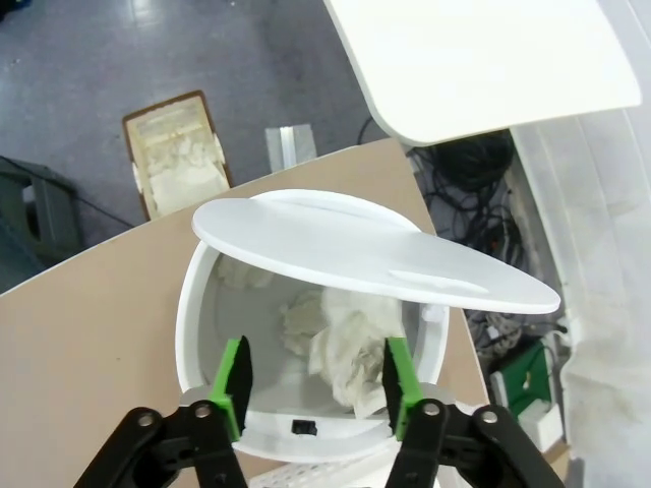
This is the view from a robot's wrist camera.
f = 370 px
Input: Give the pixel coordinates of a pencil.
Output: I'd need a view that shows the pencil, and this one doesn't.
